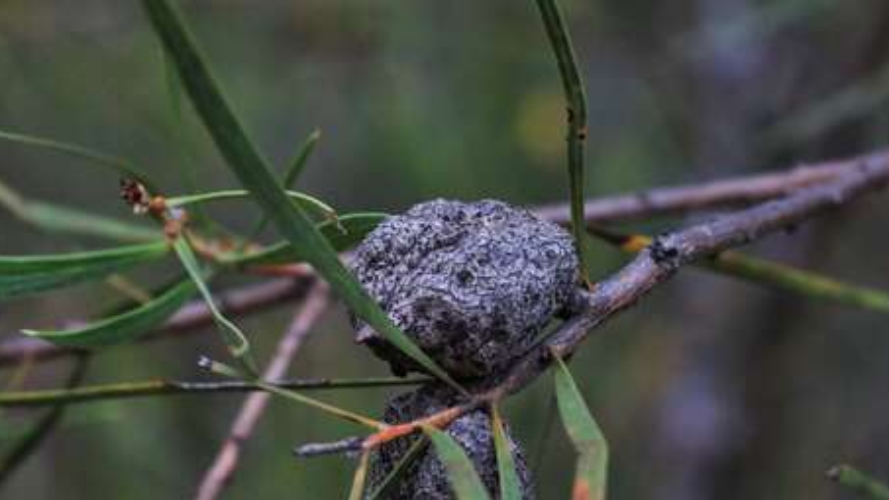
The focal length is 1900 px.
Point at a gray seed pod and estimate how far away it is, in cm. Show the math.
Position in the image: (466, 283)
Opposite edges: (366, 289), (577, 273)
Apparent size = √((577 - 366)² + (289 - 273)²) = 212 px
Actual size ≈ 2.7 cm
Distance from the camera = focal length × actual size / apparent size = 1900 × 2.7 / 212 = 24.2 cm
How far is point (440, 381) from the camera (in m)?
0.243
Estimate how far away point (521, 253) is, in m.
0.242
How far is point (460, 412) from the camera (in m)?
0.238
